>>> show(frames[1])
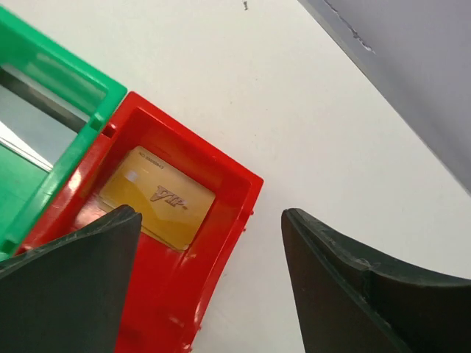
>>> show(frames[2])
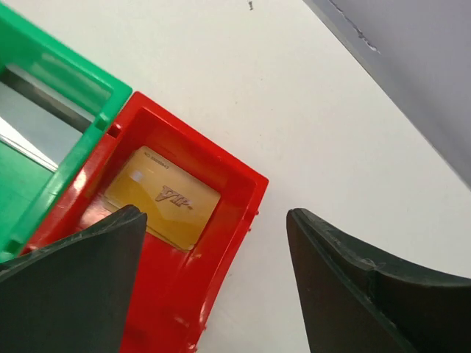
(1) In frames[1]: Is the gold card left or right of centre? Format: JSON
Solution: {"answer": "left"}
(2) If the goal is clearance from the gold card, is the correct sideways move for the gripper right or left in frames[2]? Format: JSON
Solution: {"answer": "right"}
